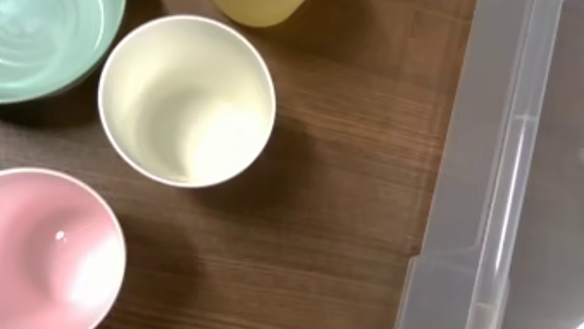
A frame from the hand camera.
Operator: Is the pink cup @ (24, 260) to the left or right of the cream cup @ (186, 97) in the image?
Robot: Left
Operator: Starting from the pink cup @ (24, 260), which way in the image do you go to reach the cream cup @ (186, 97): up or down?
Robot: Up
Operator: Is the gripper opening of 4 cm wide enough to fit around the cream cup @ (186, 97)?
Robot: No
